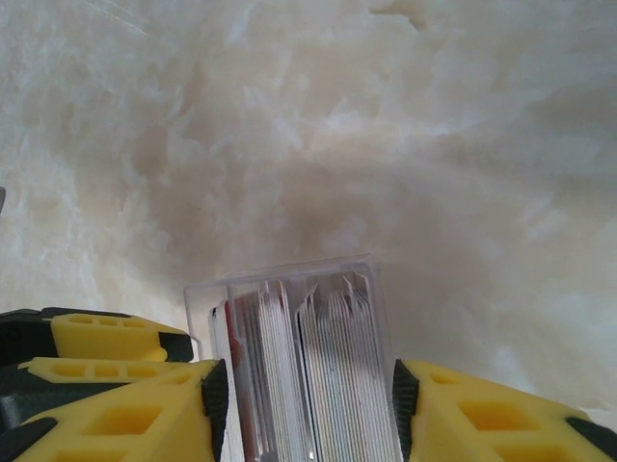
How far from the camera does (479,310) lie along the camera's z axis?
15.5 centimetres

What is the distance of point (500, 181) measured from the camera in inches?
5.91

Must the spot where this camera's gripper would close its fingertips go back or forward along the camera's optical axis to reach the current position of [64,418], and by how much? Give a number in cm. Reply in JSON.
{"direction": "back", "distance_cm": 2.9}

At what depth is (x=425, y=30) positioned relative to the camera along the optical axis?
6.45 inches

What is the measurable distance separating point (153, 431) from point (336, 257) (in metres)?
0.134

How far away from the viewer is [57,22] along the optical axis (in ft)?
1.032

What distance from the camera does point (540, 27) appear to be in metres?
0.142

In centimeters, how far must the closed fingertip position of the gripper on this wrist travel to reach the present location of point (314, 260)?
10.2

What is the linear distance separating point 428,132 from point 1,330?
0.655 ft

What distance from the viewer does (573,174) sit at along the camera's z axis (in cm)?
13.8

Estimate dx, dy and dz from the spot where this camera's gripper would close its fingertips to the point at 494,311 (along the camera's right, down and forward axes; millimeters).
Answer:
(74, -5, 59)

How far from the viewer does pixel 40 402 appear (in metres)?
0.111

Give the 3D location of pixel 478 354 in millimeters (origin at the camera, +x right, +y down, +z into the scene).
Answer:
(70, 49, 155)

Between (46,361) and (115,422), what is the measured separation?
8.3cm

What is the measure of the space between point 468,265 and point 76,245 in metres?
0.292

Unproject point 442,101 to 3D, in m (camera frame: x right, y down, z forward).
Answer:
(0.057, -0.057, 0.161)

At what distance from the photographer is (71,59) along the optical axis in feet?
0.998

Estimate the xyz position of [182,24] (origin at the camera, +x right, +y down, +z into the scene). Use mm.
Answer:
(-80, -134, 239)

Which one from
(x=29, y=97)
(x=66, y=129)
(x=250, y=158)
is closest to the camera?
(x=250, y=158)

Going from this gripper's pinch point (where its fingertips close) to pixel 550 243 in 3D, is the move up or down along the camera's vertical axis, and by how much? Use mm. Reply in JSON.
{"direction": "up", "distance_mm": 32}

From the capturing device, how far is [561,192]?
140 mm

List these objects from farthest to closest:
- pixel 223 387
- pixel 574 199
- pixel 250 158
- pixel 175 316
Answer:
pixel 175 316 > pixel 250 158 > pixel 574 199 > pixel 223 387

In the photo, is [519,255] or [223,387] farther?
[519,255]

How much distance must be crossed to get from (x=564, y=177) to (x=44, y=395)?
0.189 metres

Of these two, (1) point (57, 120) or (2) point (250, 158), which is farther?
(1) point (57, 120)

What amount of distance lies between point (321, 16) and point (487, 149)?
10.7cm

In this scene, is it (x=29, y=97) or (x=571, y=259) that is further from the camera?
(x=29, y=97)
